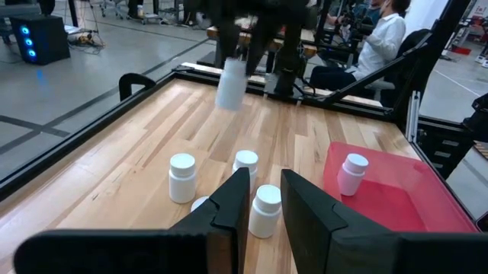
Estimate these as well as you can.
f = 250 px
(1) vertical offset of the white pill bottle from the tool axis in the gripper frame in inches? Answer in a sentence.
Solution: Move 0.4 inches up.
